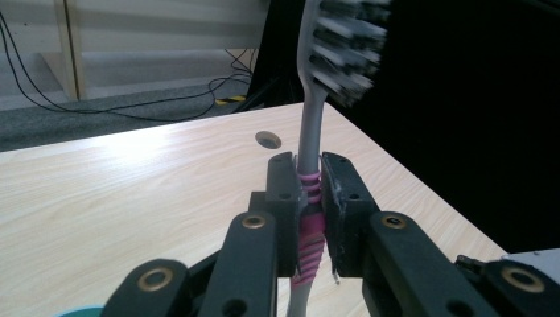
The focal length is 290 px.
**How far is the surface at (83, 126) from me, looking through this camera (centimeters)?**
124.1 cm.

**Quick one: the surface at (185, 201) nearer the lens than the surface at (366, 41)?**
No.

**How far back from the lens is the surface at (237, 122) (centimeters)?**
52.6 cm.

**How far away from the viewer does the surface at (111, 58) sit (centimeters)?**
159.5 cm.

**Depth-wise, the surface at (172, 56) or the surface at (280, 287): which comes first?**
The surface at (280, 287).

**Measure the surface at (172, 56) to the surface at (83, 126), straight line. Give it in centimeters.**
82.3 cm.

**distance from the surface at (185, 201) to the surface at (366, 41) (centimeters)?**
33.4 cm.

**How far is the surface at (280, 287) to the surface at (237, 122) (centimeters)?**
30.5 cm.

